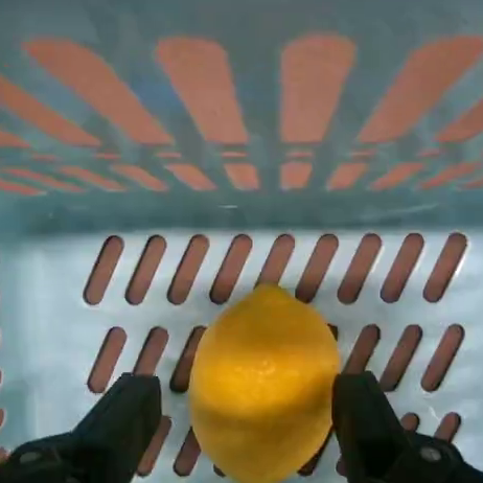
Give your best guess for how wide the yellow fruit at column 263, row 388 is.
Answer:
7.2 centimetres
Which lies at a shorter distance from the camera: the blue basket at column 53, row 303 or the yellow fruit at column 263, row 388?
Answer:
the yellow fruit
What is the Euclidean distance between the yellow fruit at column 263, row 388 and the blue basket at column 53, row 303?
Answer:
12.6 centimetres
